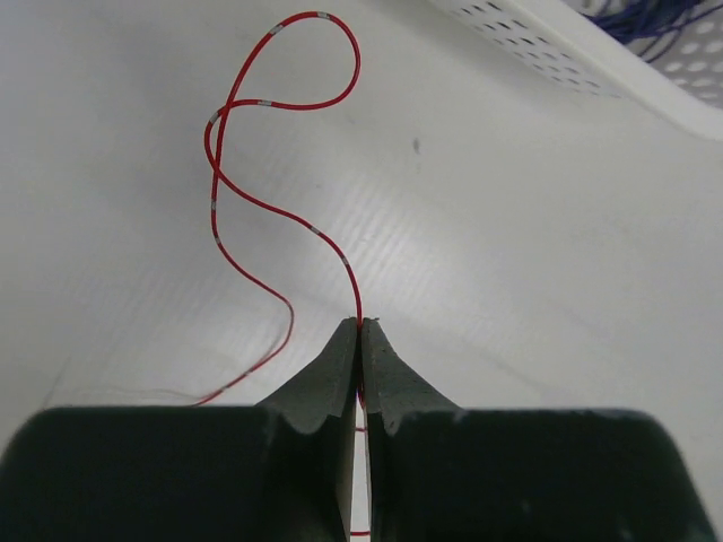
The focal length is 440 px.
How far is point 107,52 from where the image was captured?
17.5 cm

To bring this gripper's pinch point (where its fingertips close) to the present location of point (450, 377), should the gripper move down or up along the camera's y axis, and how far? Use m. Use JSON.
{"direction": "down", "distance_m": 0.039}

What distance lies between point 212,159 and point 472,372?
0.177 m

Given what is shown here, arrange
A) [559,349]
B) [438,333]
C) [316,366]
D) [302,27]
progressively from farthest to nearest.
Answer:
1. [559,349]
2. [438,333]
3. [302,27]
4. [316,366]

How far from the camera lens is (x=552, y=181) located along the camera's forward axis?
0.760 ft

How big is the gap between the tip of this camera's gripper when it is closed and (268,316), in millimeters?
83

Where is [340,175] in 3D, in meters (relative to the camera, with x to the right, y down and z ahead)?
(-0.011, -0.048, 0.208)

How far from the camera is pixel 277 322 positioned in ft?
0.724

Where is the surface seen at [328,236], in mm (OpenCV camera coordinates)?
(-17, -20, 214)

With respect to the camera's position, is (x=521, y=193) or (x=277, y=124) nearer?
(x=277, y=124)

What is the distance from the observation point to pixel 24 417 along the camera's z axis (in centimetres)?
20.8

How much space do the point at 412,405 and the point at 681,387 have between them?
302 mm

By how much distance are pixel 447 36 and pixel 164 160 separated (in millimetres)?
138

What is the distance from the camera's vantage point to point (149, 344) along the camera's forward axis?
211mm

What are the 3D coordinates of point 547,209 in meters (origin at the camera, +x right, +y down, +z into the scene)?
(0.098, -0.037, 0.235)

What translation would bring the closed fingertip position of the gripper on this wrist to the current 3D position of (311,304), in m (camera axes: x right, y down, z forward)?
(-0.025, -0.004, 0.072)

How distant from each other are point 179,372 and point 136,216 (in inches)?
3.06

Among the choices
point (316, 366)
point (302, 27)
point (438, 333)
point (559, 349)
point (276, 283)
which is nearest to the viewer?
point (316, 366)

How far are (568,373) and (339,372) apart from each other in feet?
0.720

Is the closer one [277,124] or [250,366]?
[277,124]

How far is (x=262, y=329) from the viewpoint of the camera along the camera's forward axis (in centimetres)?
22.0

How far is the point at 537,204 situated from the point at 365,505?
0.663 feet

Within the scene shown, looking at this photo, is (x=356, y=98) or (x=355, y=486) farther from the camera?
(x=356, y=98)

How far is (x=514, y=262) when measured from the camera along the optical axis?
24.0 centimetres

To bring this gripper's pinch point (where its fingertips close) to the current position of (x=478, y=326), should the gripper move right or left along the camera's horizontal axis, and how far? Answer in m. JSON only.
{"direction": "right", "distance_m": 0.065}

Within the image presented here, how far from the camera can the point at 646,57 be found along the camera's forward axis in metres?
0.214

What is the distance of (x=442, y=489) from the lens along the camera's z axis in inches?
1.17
